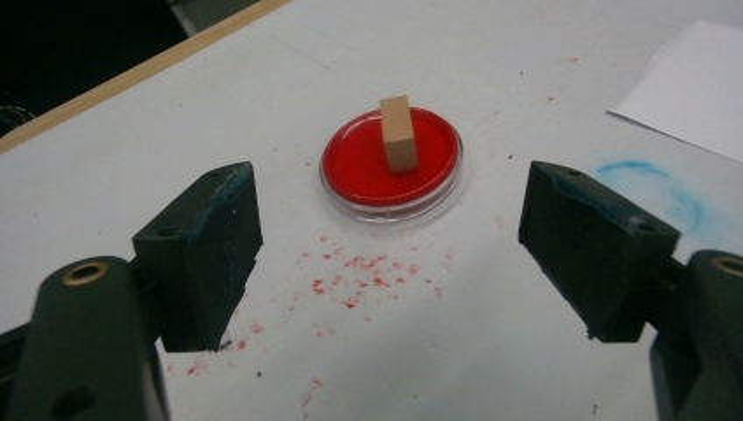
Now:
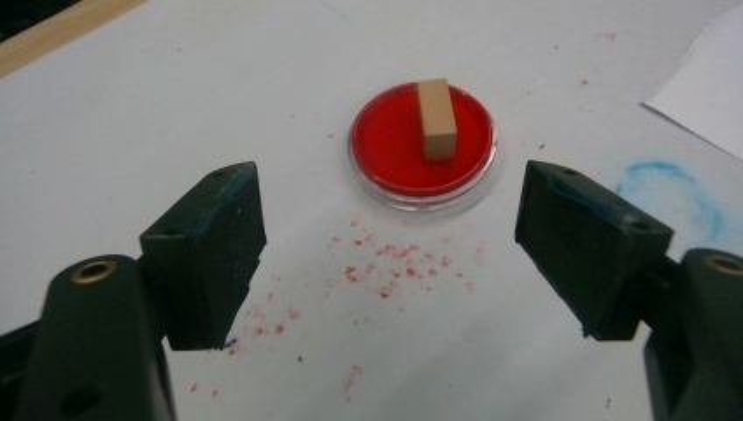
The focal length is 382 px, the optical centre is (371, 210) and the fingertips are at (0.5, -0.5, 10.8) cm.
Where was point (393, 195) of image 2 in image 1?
[362, 208]
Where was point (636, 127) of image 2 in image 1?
[605, 132]
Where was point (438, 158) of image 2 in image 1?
[403, 169]
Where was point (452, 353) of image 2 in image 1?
[420, 362]
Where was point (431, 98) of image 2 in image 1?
[391, 112]
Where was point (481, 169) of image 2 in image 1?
[446, 176]
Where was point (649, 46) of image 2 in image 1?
[610, 64]
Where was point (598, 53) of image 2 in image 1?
[562, 74]
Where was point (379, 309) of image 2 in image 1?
[344, 320]
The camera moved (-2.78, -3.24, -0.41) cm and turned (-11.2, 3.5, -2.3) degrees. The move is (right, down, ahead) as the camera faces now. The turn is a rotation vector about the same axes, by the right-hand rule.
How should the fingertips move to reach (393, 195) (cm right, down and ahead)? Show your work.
Match in image 1: (362, 208)
Lens distortion: small
With the camera's turn undone = (362, 208) rotated by (11.2, -3.5, 2.3) degrees = (340, 131)
Disparity in y = 131 - 195 = -64 px
Pixels from centre = 131 - 210 = -79 px
Depth = (focal length * move down - pixels from centre * move ahead) / disparity = (382 * (-3.24) - (-79) * (-0.41)) / (-64) = (-1237.68 - 32.39) / (-64) = -1270.07 / (-64) = 19.8 cm
Right of the camera = (x - centre x) * depth / focal length = (393 - 371) * 19.8 / 382 = 1.1 cm
Down from the camera = (y - centre y) * depth / focal length = (195 - 210) * 19.8 / 382 = -0.8 cm
From the fingertips = (right, down, depth) - fingertips = (1.1, -0.8, 19.8) - (0.5, -0.5, 10.8) = (0.6, -0.3, 9.0) cm
Between the fingers? no
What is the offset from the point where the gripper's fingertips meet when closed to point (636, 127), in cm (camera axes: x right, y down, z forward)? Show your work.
Match in image 1: (605, 132)
Lens distortion: small
With the camera's turn undone = (605, 132) rotated by (11.2, -3.5, 2.3) degrees = (591, 64)
Disparity in y = 64 - 127 = -63 px
Pixels from centre = 64 - 210 = -146 px
Depth = (focal length * move down - pixels from centre * move ahead) / disparity = (382 * (-3.24) - (-146) * (-0.41)) / (-63) = (-1237.68 - 59.86) / (-63) = -1297.54 / (-63) = 20.6 cm
Right of the camera ≈ 14.5 cm
Down from the camera ≈ -4.6 cm
From the fingertips = (right, down, depth) - fingertips = (14.5, -4.6, 20.6) - (0.5, -0.5, 10.8) = (14.0, -4.1, 9.8) cm
Between the fingers? no
